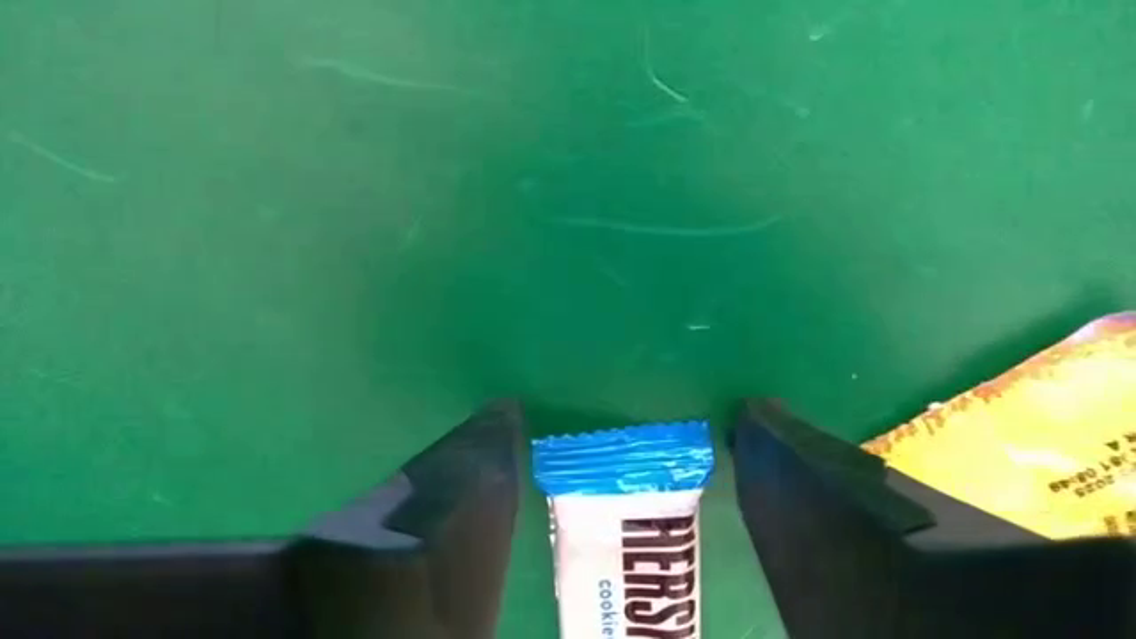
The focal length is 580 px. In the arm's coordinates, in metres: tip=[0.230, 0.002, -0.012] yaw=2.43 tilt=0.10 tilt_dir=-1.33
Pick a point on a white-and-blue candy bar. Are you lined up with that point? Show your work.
White-and-blue candy bar: at (622, 533)
Going straight down, the gripper lands at: (631, 418)
Error right in the picture: about -0.001 m
Error up in the picture: about -0.013 m
Picture right, in the arm's axes = (cos(yaw), sin(yaw)) = (cos(2.43), sin(2.43)) = (-0.757, 0.653)
Picture up, in the arm's axes = (-sin(yaw), cos(yaw)) = (-0.653, -0.757)
Move = error right * picture right + error up * picture up = -0.001 * (-0.757, 0.653) + (-0.013) * (-0.653, -0.757) = (0.009, 0.009) m
Target = tip + move = (0.230, 0.002) + (0.009, 0.009) = (0.239, 0.011) m
Length of the move = sqrt(0.009^2 + 0.009^2) = 0.013 m
Lined up (within 0.02 m)? 0.013 < 0.02, so yes
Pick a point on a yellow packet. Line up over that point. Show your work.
Yellow packet: at (1030, 435)
Going straight down, the gripper lands at: (631, 418)
Error right in the picture: about 0.066 m
Error up in the picture: about 0.004 m
Picture right, in the arm's axes = (cos(yaw), sin(yaw)) = (cos(2.43), sin(2.43)) = (-0.757, 0.653)
Picture up, in the arm's axes = (-sin(yaw), cos(yaw)) = (-0.653, -0.757)
Move = error right * picture right + error up * picture up = 0.066 * (-0.757, 0.653) + 0.004 * (-0.653, -0.757) = (-0.053, 0.040) m
Target = tip + move = (0.230, 0.002) + (-0.053, 0.040) = (0.177, 0.042) m
Length of the move = sqrt((-0.053)^2 + 0.040^2) = 0.066 m
Lined up before moving (within 0.02 m)? 0.066 >= 0.02, so no
